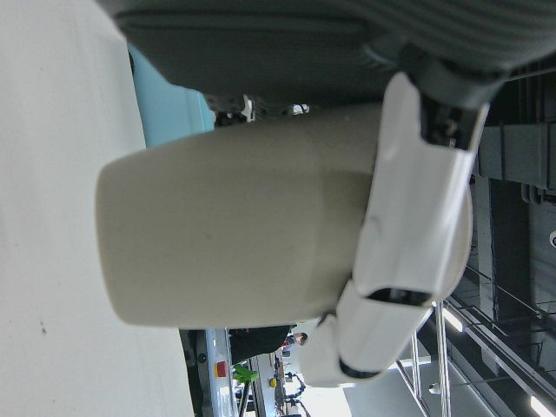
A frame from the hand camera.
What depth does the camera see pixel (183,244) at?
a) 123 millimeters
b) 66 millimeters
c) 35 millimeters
a

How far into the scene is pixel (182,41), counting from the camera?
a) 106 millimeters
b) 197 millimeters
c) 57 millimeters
a

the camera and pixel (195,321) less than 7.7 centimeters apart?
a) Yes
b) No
b

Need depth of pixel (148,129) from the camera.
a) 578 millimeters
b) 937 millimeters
a

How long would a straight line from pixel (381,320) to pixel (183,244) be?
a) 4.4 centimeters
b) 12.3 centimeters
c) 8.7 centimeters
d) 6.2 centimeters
d

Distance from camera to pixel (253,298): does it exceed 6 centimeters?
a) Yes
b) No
a

